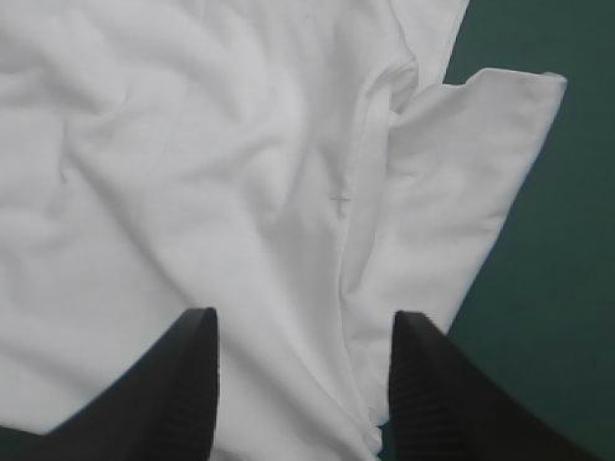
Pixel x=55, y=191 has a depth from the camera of 13 in.
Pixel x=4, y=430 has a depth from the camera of 13 in.
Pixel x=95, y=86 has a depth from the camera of 13 in.
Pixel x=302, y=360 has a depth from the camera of 12 in.
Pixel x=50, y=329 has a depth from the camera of 13 in.
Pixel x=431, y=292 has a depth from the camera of 12 in.
